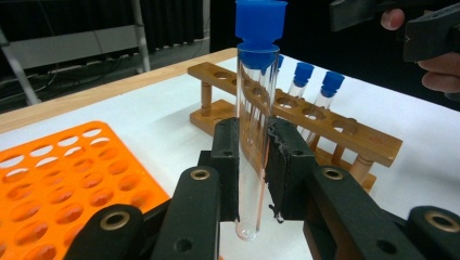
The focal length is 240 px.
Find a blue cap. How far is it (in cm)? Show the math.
Position in the image: (332, 80)
Edges: (325, 96), (336, 73)
Span in the image = sqrt((336 - 325)^2 + (96 - 73)^2) = 25 px
Actual span: about 2.2 cm
Depth = focal length * actual span / span in the image = 240 * 2.2 / 25 = 21.1 cm
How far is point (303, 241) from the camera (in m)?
0.212
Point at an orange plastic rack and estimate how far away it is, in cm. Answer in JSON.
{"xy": [72, 172], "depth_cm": 20.0}
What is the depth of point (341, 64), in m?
1.016
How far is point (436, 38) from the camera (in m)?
0.127
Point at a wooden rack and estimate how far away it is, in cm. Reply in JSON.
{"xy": [375, 146], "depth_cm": 19.1}
